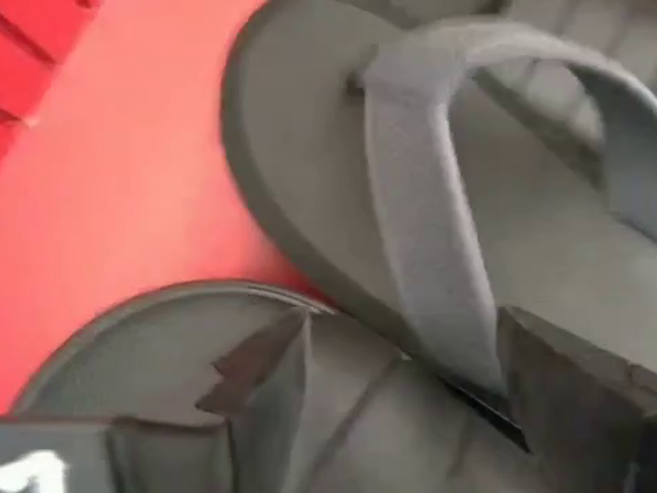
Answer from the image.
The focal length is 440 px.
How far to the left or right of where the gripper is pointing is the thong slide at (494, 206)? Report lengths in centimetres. 3.7 centimetres right
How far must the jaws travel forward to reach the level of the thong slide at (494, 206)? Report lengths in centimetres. 5.6 centimetres
